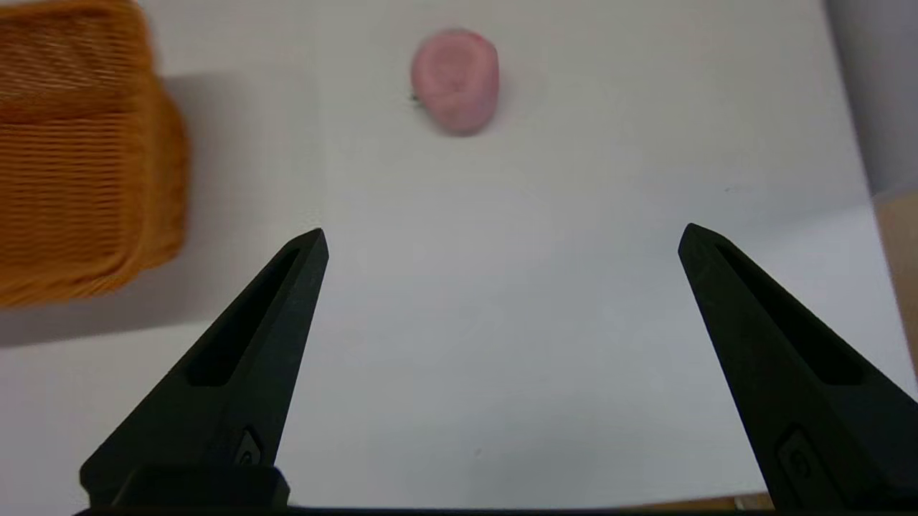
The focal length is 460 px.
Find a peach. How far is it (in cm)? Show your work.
Pixel: (455, 80)
Edges: (411, 82), (499, 82)
Span in pixels = 499 - 411 = 88 px
Real span ~ 6.2 cm
Distance from the camera = focal length * real span / span in pixels = 460 * 6.2 / 88 = 32.4 cm
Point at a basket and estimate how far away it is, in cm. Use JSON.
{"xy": [78, 178], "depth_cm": 35.8}
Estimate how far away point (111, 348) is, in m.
0.341
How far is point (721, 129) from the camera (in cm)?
34.5
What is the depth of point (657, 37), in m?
0.358
